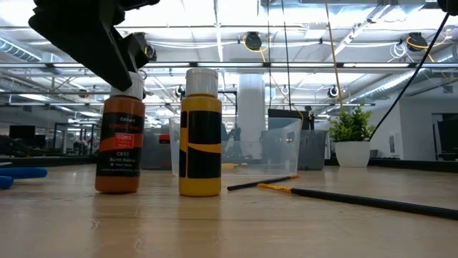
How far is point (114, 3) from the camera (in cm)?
24.2
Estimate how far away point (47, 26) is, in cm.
18.1
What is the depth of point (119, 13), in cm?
25.0
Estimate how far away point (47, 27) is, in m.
0.182
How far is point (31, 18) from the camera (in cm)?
17.3
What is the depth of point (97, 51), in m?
0.191
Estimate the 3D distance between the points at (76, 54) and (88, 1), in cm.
4.3
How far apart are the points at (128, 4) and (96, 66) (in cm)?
10.0
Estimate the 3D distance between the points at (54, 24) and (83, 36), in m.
0.020
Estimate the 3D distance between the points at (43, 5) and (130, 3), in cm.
9.0
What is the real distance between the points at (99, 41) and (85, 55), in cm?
1.6
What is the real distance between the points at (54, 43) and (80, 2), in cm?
3.8
